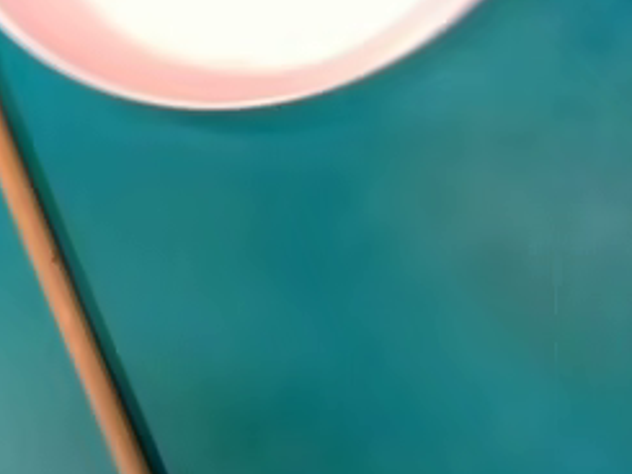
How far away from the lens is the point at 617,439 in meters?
0.200

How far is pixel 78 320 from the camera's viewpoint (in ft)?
0.657

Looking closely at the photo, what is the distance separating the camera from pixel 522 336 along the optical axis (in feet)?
0.654

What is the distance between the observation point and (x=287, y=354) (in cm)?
20.0

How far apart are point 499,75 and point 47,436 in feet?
0.450

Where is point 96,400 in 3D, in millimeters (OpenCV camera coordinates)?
(-54, 41, 201)

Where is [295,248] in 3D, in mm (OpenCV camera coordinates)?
(-5, 3, 199)

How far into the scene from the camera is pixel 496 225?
0.651 feet

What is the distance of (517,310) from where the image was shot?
0.199 metres

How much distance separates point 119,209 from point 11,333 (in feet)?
0.137

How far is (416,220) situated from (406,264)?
0.40 inches

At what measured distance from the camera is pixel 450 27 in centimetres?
19.8

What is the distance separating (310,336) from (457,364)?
35mm

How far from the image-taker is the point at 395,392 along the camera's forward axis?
20.0 cm

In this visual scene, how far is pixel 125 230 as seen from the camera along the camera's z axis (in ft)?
0.655

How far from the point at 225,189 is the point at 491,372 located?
0.246 feet

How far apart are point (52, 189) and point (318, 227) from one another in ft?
0.213

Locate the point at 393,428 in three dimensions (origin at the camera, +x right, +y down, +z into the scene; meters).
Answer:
(0.018, 0.046, 0.200)
